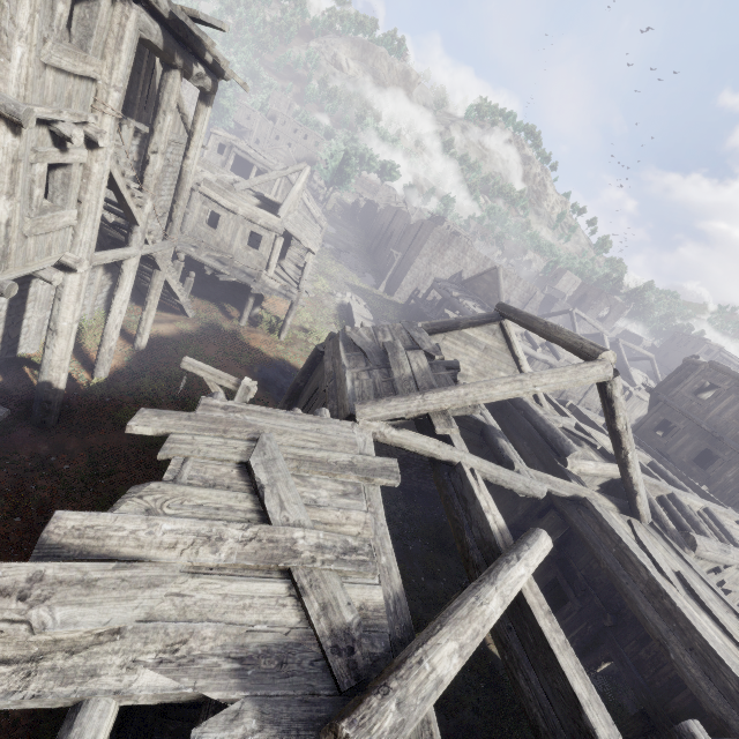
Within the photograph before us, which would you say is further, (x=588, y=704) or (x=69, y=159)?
(x=69, y=159)

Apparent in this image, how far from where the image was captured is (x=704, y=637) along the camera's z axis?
6.30 meters

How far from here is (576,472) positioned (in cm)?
1032

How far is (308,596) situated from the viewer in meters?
3.67

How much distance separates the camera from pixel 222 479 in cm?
471

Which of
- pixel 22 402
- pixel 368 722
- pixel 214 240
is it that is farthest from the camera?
pixel 214 240

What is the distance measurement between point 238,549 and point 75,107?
840 cm

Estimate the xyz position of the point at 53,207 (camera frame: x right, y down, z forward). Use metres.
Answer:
(-6.36, -3.27, 7.45)

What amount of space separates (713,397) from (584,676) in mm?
21089

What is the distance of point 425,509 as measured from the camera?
14.6 meters

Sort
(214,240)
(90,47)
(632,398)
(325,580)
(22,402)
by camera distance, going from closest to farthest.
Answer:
(325,580), (90,47), (22,402), (214,240), (632,398)

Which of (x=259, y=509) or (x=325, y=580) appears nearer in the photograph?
(x=325, y=580)

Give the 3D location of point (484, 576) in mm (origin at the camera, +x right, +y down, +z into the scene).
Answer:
(1432, 2583, 4605)

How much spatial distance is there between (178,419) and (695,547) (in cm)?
1214

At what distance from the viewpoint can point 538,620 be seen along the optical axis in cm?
486

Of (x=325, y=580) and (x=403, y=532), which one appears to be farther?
(x=403, y=532)

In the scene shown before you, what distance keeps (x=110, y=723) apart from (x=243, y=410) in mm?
3929

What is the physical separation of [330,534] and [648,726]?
10.3 meters

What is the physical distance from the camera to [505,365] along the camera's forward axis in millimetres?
12609

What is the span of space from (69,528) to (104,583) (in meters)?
0.87

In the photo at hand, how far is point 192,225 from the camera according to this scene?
65.9 ft

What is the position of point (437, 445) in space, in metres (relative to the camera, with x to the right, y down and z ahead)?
(1.37, 1.53, 7.49)

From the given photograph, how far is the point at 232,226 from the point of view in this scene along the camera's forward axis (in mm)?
20312
